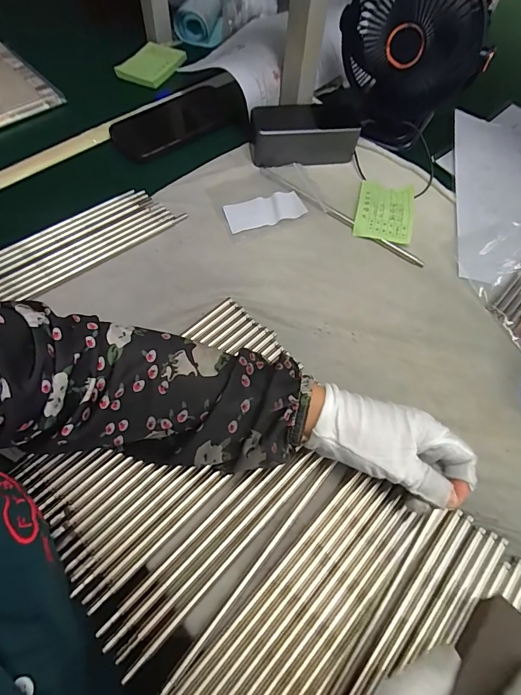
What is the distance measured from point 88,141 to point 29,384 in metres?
0.41

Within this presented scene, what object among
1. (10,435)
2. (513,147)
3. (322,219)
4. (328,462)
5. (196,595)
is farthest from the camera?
(513,147)

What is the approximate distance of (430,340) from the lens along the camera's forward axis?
38.6 cm

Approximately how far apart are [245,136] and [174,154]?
0.10m

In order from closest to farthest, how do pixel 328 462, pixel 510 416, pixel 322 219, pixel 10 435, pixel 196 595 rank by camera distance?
pixel 10 435 < pixel 196 595 < pixel 328 462 < pixel 510 416 < pixel 322 219

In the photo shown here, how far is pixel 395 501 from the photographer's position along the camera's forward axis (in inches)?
12.04

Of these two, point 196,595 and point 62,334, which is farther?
point 196,595

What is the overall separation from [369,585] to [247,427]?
142 mm

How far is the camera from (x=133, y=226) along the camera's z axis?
42.9cm

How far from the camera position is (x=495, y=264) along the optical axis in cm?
43.0

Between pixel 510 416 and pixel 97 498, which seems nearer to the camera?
pixel 97 498

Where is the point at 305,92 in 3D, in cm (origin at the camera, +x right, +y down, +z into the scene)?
(5.8, -32.8, 48.9)

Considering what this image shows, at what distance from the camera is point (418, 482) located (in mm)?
267

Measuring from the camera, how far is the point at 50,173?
468mm

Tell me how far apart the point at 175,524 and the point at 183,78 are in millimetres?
569

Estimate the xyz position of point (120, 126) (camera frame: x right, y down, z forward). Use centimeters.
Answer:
(-18.4, -29.1, 49.5)

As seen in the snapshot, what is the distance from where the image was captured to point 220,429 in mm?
269

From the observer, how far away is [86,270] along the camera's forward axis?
39.9cm

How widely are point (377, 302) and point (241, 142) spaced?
288mm

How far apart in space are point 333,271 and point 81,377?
274mm

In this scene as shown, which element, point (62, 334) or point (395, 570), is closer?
point (62, 334)

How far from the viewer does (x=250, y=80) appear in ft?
1.53

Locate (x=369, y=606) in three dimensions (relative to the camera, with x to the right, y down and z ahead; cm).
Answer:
(7.5, 18.0, 27.3)
